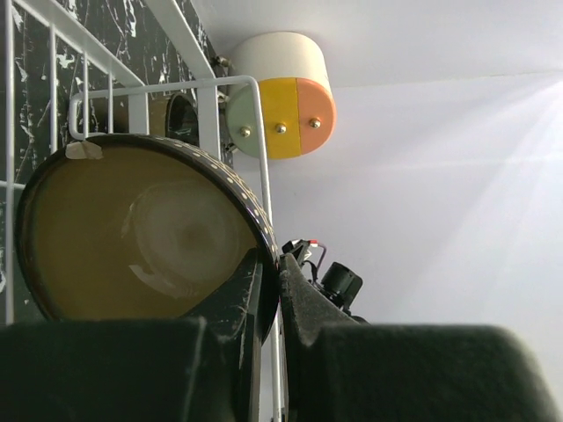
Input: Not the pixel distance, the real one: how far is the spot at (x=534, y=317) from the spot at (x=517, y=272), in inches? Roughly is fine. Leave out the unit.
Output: 4
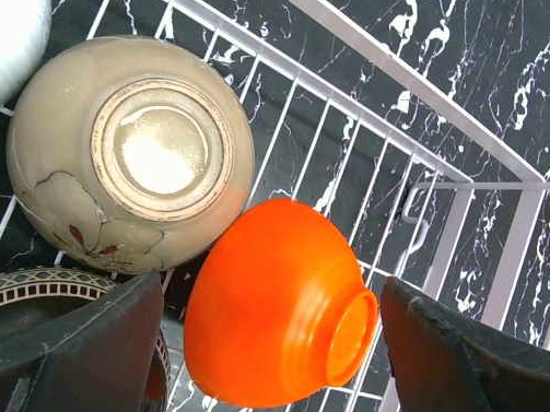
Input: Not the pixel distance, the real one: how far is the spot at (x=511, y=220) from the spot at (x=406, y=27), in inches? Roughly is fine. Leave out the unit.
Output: 9
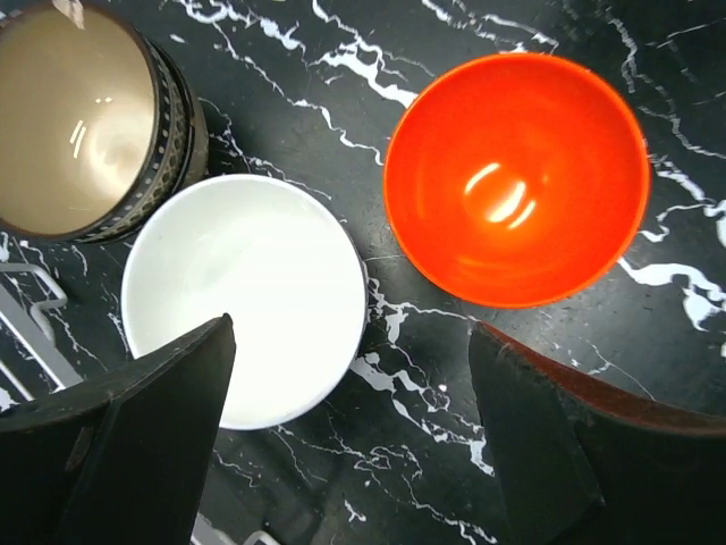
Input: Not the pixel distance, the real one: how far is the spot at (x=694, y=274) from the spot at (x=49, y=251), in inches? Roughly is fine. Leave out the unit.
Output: 15
